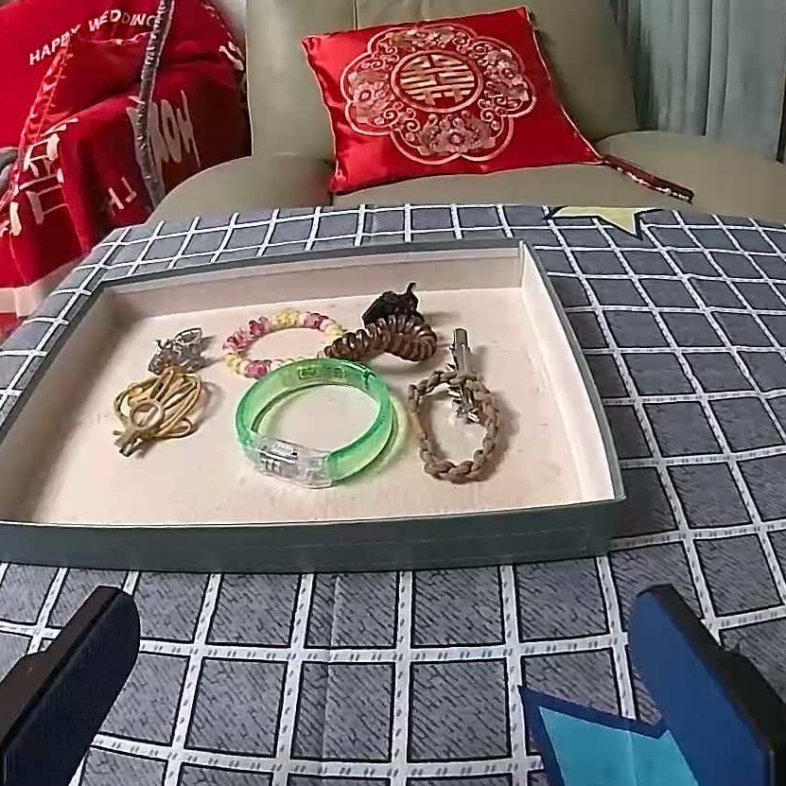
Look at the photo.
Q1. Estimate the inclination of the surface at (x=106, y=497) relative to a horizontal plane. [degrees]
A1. 1 degree

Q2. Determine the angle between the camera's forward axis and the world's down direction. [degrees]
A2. 50 degrees

